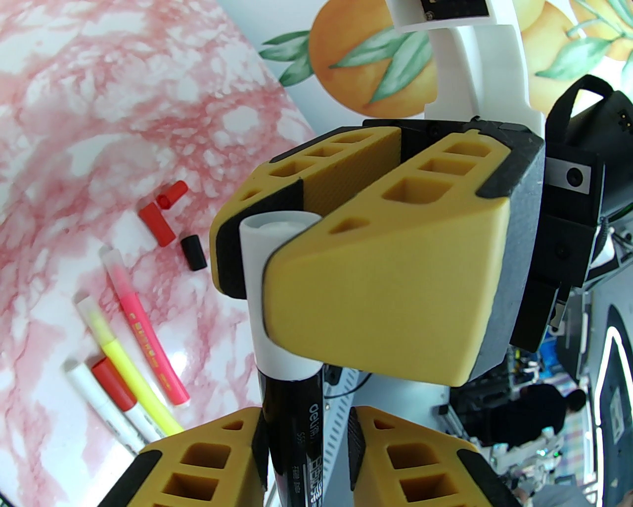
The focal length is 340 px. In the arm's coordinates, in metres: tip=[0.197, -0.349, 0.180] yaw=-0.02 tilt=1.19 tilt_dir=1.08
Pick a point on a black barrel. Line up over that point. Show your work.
Black barrel: at (296, 425)
Where the gripper would land: (110, 398)
Offset right in the picture ≈ -0.015 m, after correcting for the viewing angle (in raw pixels, the point is right of the landing spot)
Offset up in the picture ≈ -0.005 m
Picture right, in the arm's axes = (cos(yaw), sin(yaw)) = (cos(-0.02), sin(-0.02)) = (1.000, -0.020)
Picture up, in the arm's axes = (-sin(yaw), cos(yaw)) = (0.020, 1.000)
Move = offset right × picture right + offset up × picture up = -0.015 × (1.000, -0.020) + (-0.005) × (0.020, 1.000) = (-0.015, -0.005) m
New position = tip + move = (0.197, -0.349) + (-0.015, -0.005) = (0.182, -0.354) m
Length of the move = √((-0.015)² + (-0.005)²) = 0.016 m
Lined up before the move (within 0.02 m)? 0.016 < 0.02, so yes
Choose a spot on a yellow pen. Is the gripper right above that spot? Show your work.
Yellow pen: at (133, 377)
Where the gripper would land: (110, 398)
Offset right in the picture ≈ 0.017 m
Offset up in the picture ≈ 0.018 m
Picture right, in the arm's axes = (cos(yaw), sin(yaw)) = (cos(-0.02), sin(-0.02)) = (1.000, -0.020)
Picture up, in the arm's axes = (-sin(yaw), cos(yaw)) = (0.020, 1.000)
Move = offset right × picture right + offset up × picture up = 0.017 × (1.000, -0.020) + 0.018 × (0.020, 1.000) = (0.017, 0.018) m
New position = tip + move = (0.197, -0.349) + (0.017, 0.018) = (0.214, -0.331) m
Length of the move = √(0.017² + 0.018²) = 0.025 m
Lined up (within 0.02 m)? 0.025 ≥ 0.02, so no
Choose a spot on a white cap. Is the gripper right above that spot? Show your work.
White cap: at (257, 277)
Where the gripper would land: (110, 398)
Offset right in the picture ≈ -0.042 m, after correcting for the viewing angle (in raw pixels, the point is right of the landing spot)
Offset up in the picture ≈ 0.019 m
Picture right, in the arm's axes = (cos(yaw), sin(yaw)) = (cos(-0.02), sin(-0.02)) = (1.000, -0.020)
Picture up, in the arm's axes = (-sin(yaw), cos(yaw)) = (0.020, 1.000)
Move = offset right × picture right + offset up × picture up = -0.042 × (1.000, -0.020) + 0.019 × (0.020, 1.000) = (-0.042, 0.020) m
New position = tip + move = (0.197, -0.349) + (-0.042, 0.020) = (0.155, -0.329) m
Length of the move = √((-0.042)² + 0.020²) = 0.047 m
Lined up (within 0.02 m)? 0.047 ≥ 0.02, so no
